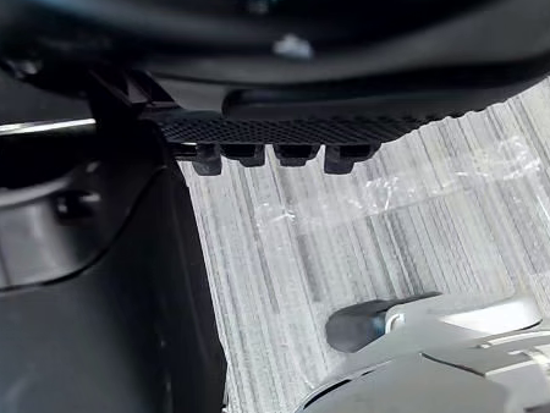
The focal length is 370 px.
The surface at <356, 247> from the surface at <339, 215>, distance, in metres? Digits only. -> 0.057
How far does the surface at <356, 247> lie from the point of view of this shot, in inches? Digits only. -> 23.5
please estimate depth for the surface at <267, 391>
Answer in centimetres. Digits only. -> 56.5
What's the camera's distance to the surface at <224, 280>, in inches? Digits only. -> 23.7
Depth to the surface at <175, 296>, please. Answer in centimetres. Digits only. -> 5.1
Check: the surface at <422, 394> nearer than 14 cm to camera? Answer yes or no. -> Yes.
